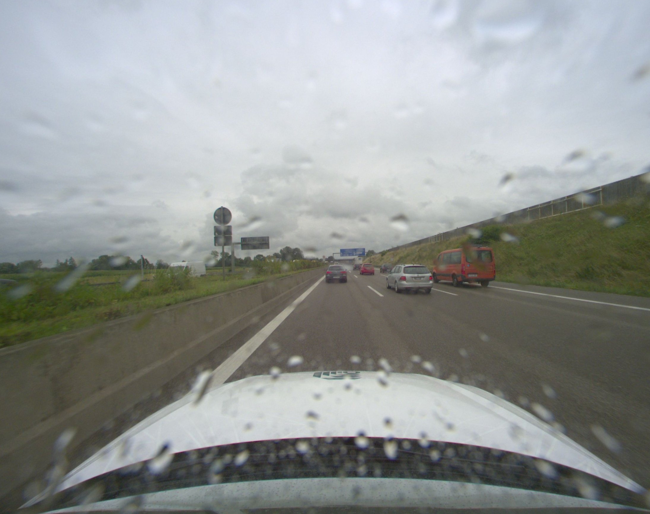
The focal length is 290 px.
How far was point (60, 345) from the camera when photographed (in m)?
2.57

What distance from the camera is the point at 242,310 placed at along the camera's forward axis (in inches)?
277

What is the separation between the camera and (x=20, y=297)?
4.15m

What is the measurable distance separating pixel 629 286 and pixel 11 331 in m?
19.7

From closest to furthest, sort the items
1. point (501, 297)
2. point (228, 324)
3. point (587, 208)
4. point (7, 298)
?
point (7, 298), point (228, 324), point (501, 297), point (587, 208)

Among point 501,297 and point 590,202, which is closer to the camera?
point 501,297

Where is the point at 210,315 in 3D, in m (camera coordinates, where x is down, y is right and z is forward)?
(1.07, -2.11, 5.34)

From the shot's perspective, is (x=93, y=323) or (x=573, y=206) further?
(x=573, y=206)

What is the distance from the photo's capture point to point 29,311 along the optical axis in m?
4.05

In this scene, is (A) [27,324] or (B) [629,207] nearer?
(A) [27,324]

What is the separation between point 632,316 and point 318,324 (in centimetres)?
816

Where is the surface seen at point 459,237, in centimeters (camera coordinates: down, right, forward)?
(-382, 2654, 5598)

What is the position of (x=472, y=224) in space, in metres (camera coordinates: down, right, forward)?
(-5.89, 27.89, 53.53)

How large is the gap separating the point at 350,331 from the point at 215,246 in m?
7.95

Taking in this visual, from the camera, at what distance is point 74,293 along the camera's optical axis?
4892 millimetres

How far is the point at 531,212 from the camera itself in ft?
120

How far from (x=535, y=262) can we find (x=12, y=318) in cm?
3137

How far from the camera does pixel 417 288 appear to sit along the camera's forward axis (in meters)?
12.4

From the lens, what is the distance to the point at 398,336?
5.86m

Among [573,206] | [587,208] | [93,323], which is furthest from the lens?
[573,206]

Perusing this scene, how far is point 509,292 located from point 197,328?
1410 centimetres

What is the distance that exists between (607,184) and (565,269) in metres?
12.9

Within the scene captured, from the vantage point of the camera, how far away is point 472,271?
15248 mm
